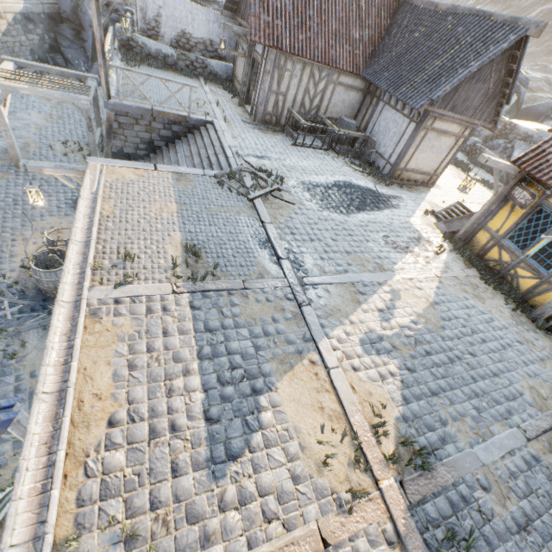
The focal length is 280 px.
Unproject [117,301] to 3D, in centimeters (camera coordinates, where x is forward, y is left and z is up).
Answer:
(483, 277, -45)

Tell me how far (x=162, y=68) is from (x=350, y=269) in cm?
1579

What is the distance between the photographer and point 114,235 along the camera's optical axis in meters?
5.90

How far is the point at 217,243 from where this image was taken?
21.7 ft

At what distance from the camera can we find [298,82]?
12273mm

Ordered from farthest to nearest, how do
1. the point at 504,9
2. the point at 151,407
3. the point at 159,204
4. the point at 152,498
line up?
1. the point at 504,9
2. the point at 159,204
3. the point at 151,407
4. the point at 152,498

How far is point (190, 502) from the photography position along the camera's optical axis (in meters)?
3.30

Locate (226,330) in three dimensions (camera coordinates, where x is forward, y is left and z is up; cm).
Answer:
(503, 90, -100)

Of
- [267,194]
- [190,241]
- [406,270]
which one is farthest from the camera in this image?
[267,194]

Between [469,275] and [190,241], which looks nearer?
[190,241]

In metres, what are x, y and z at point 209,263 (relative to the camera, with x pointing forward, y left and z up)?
(6.10, 1.48, 0.28)

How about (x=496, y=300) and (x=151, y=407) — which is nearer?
(x=151, y=407)

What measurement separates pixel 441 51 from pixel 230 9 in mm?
10420

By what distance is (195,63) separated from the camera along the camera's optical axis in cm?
1541

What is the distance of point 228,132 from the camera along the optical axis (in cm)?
1129

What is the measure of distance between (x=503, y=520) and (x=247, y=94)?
16803mm

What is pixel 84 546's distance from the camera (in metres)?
2.84

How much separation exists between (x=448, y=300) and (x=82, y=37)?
2667 cm

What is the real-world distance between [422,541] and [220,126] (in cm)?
1322

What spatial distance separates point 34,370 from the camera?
261 inches

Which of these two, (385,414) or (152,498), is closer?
(152,498)

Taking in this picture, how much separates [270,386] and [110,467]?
231 cm

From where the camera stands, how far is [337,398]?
4734 millimetres
